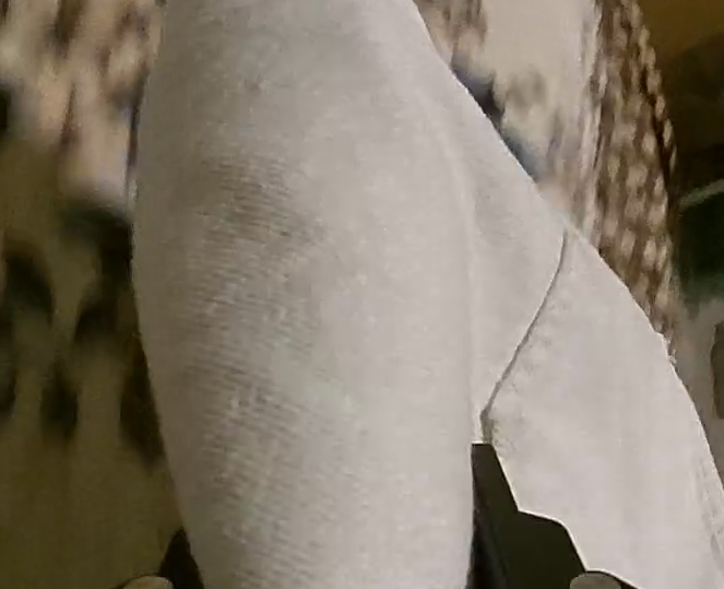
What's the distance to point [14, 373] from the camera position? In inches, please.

It's about 8.5 inches away.

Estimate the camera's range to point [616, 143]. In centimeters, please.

About 56.1 centimeters from the camera.

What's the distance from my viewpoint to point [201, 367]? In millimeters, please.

Approximately 94 millimeters.

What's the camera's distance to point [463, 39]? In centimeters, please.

I'd estimate 43.2 centimeters.

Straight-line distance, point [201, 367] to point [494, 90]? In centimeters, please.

Somewhere around 39.7 centimeters.

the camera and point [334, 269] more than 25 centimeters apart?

no

